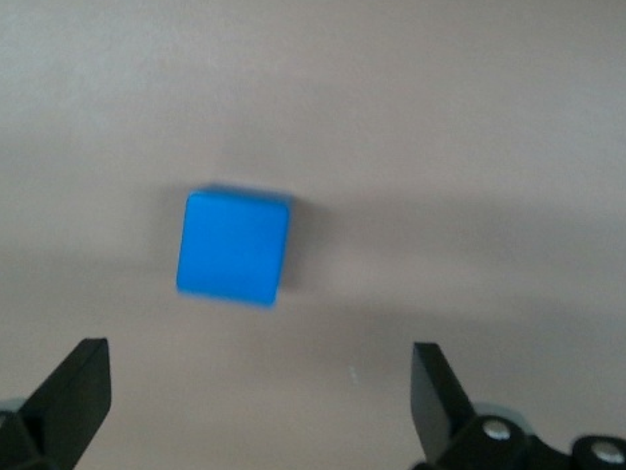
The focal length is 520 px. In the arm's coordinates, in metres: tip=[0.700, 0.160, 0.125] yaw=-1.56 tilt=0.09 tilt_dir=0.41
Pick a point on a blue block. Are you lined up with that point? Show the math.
Blue block: pixel (236, 228)
Where the gripper would land: (287, 263)
Gap right in the picture ≈ -0.022 m
Gap up in the picture ≈ 0.027 m
Picture right, in the arm's axes = (cos(yaw), sin(yaw)) = (cos(-1.56), sin(-1.56)) = (0.011, -1.000)
Picture up, in the arm's axes = (-sin(yaw), cos(yaw)) = (1.000, 0.011)
Move = gap right × picture right + gap up × picture up = -0.022 × (0.011, -1.000) + 0.027 × (1.000, 0.011) = (0.027, 0.022) m
Goal = tip + move = (0.700, 0.160) + (0.027, 0.022) = (0.727, 0.182) m
Length of the move = √(0.027² + 0.022²) = 0.035 m
Lined up (within 0.02 m)? 0.035 ≥ 0.02, so no
